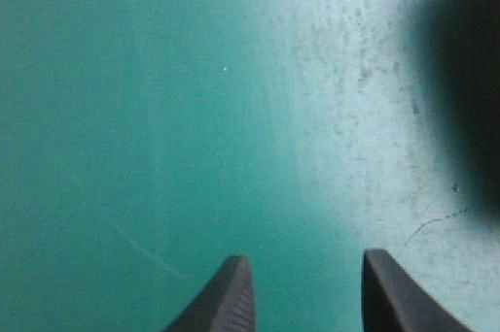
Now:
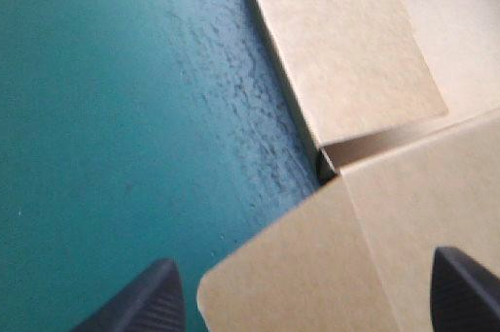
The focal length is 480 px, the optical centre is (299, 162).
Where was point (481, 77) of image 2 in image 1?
out of view
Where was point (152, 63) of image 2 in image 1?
out of view
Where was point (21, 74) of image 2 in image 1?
out of view
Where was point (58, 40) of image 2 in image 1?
out of view
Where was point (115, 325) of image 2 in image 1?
on the gripper
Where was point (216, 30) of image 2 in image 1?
out of view
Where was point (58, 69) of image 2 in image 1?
out of view
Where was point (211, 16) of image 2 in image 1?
out of view
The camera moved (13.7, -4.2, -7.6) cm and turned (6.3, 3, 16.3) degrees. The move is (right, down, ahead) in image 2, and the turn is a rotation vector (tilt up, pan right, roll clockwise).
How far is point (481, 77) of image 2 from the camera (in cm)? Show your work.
Same point in image 1: out of view, so can't triangulate
Depth ≈ 35.7 cm
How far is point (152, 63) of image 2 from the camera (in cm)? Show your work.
Same point in image 1: out of view, so can't triangulate
Depth ≈ 37.6 cm
